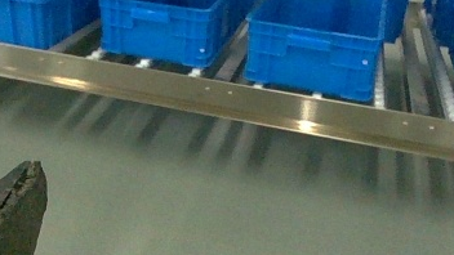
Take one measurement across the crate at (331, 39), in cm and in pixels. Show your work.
Actual span ~ 30.7 cm
Opposite edges: (249, 25), (381, 48)
Span in the image = sqrt((381 - 249)**2 + (48 - 25)**2) = 134 px
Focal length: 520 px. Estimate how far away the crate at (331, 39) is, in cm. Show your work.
Depth = focal length * actual span / span in the image = 520 * 30.7 / 134 = 119.1 cm
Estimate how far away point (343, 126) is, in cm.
120.8
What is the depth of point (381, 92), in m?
1.277
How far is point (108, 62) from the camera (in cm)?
131.9
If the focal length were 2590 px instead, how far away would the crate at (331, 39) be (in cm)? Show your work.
Depth = focal length * actual span / span in the image = 2590 * 30.7 / 134 = 593.4 cm
